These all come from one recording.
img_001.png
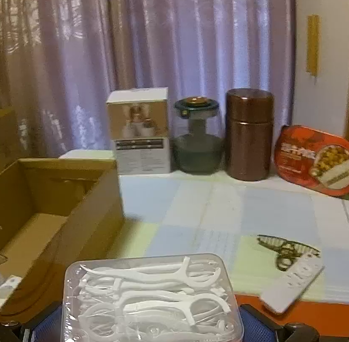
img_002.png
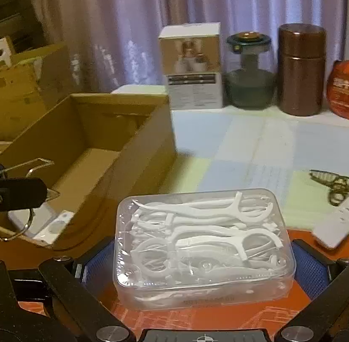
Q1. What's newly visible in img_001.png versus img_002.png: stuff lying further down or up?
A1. up

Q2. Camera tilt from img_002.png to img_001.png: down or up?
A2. up

